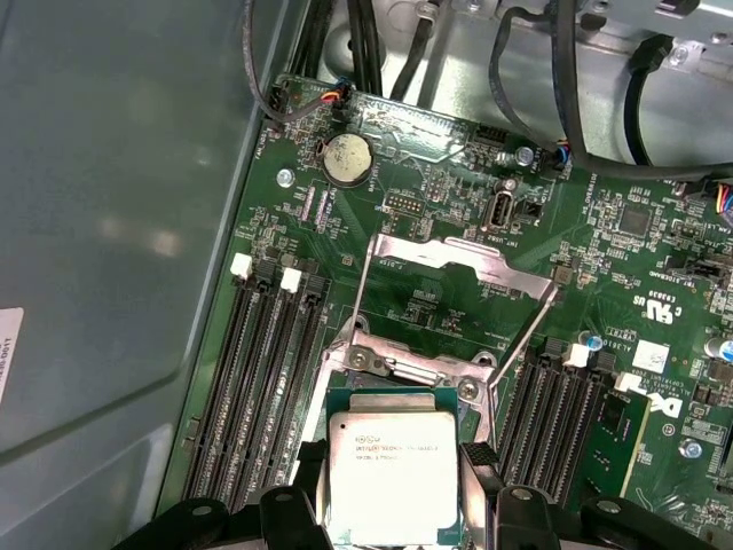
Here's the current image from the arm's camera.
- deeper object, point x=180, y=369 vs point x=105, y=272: Point x=180, y=369
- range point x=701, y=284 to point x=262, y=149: 0.193 m
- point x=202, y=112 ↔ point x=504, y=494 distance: 0.142 m
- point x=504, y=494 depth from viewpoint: 0.106 m
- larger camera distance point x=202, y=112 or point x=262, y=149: Point x=262, y=149
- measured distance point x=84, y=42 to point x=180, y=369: 0.131 m
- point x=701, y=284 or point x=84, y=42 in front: Point x=84, y=42
